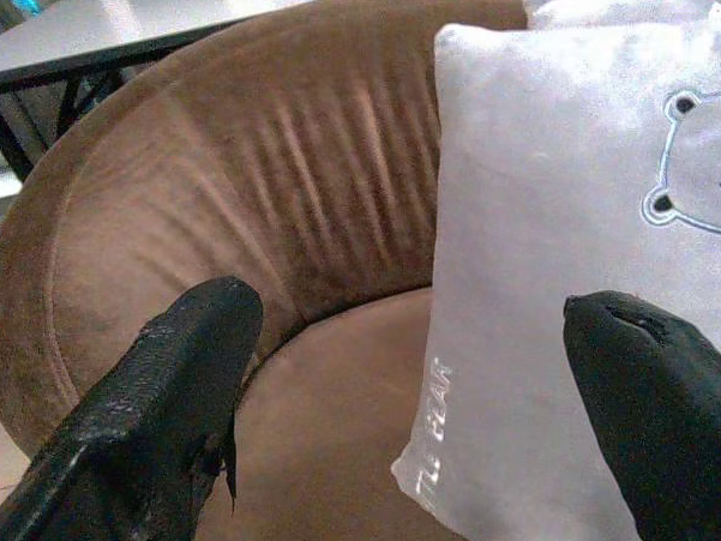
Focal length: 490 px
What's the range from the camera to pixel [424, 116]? About 62.9 cm
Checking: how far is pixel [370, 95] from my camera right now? About 62.0 cm
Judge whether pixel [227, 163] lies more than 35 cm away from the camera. Yep
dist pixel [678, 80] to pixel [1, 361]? About 56.3 cm
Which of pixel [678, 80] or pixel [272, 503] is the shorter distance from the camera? Pixel [678, 80]
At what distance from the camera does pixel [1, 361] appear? About 44.8 cm
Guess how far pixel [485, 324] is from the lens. About 33.9 cm
